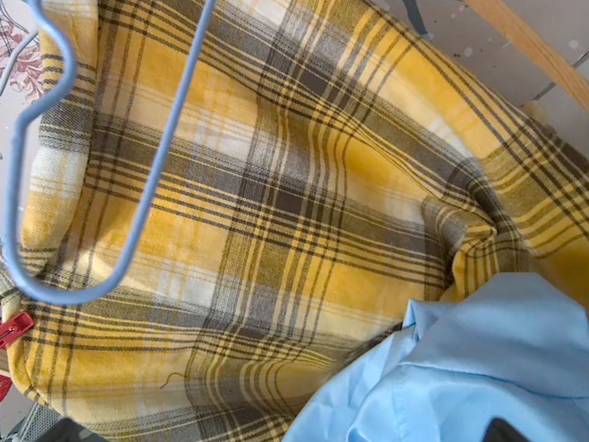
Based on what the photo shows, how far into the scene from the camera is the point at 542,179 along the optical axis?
31.8 centimetres

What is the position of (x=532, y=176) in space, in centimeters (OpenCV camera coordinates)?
(18.3, -3.3, 31.8)

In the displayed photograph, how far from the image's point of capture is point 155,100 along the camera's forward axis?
12.09 inches

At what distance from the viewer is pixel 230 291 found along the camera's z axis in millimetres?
337

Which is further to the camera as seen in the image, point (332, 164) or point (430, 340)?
point (332, 164)

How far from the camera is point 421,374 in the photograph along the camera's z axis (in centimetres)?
26.7

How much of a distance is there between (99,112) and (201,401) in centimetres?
24.7

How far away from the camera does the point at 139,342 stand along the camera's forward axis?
335mm

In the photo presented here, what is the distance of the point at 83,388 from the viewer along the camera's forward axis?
31.6 cm

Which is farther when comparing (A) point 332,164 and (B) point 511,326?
(A) point 332,164

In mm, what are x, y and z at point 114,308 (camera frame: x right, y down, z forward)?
(-143, 65, 314)

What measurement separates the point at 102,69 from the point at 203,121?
8.2 centimetres

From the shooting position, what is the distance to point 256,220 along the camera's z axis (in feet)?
1.122

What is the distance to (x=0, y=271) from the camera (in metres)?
0.271

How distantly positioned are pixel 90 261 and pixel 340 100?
0.781 ft

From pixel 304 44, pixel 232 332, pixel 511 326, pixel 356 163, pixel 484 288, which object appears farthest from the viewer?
pixel 356 163

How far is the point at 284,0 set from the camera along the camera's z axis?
319 millimetres

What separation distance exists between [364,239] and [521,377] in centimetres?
16.5

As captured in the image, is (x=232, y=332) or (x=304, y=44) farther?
(x=232, y=332)

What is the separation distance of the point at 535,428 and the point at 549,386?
0.090 ft

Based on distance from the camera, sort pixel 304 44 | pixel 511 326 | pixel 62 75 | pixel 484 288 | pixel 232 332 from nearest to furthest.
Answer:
1. pixel 62 75
2. pixel 511 326
3. pixel 484 288
4. pixel 304 44
5. pixel 232 332

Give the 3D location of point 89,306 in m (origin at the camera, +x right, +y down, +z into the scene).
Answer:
(-0.161, 0.062, 0.307)

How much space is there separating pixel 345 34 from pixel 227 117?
0.113 meters
